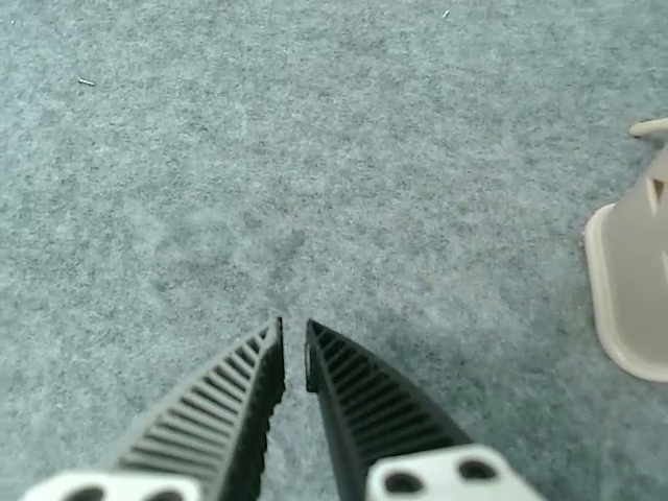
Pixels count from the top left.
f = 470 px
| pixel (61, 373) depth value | 16cm |
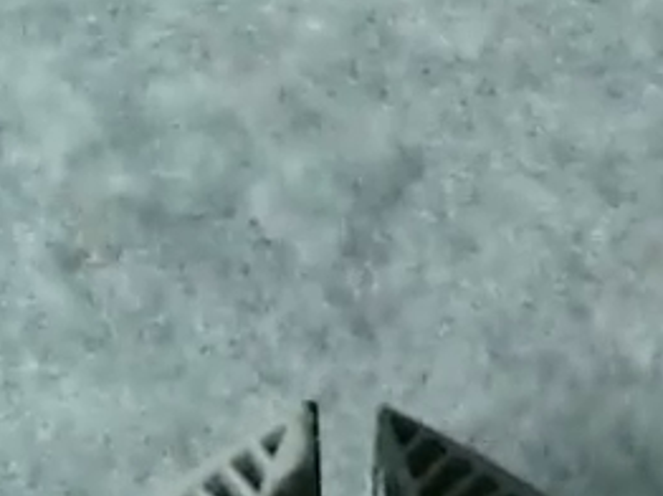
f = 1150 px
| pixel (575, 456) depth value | 16cm |
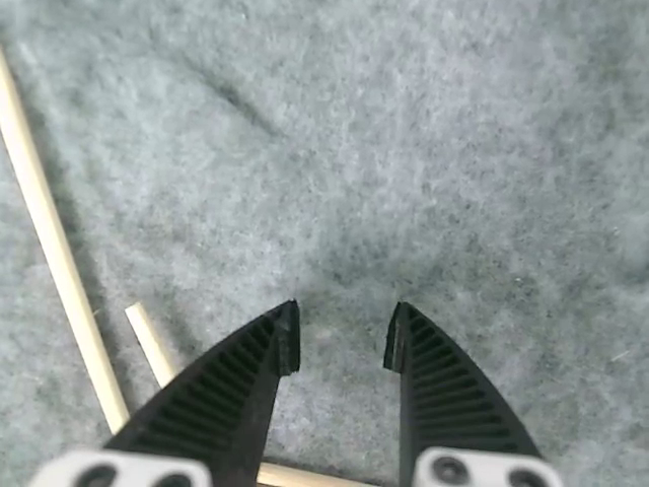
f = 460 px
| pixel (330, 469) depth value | 14cm |
